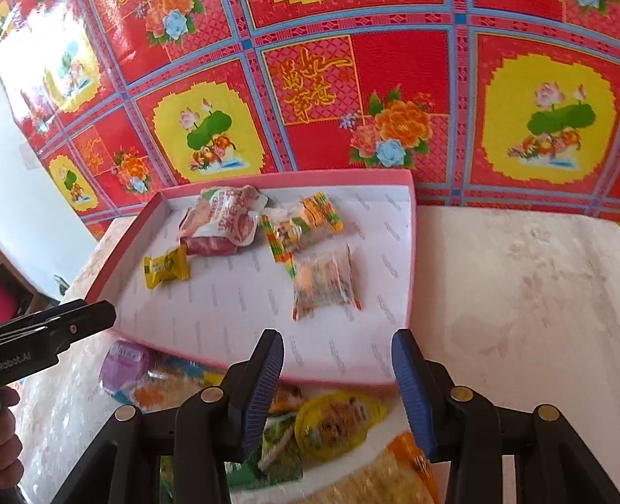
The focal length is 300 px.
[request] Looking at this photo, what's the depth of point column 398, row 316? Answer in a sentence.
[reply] The camera sees point column 398, row 316 at a depth of 0.179 meters.
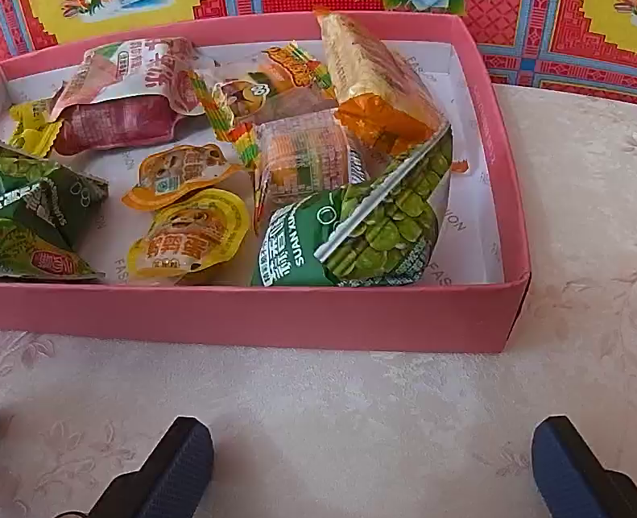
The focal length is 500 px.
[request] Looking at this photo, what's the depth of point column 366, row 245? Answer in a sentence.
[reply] The camera sees point column 366, row 245 at a depth of 0.103 meters.
